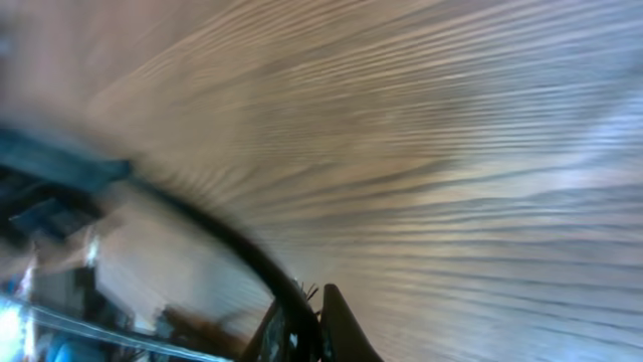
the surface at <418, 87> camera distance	199 mm
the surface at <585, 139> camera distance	146 mm
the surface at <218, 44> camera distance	347 mm
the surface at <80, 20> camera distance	727 mm
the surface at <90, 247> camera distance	746 mm
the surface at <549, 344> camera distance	160 mm
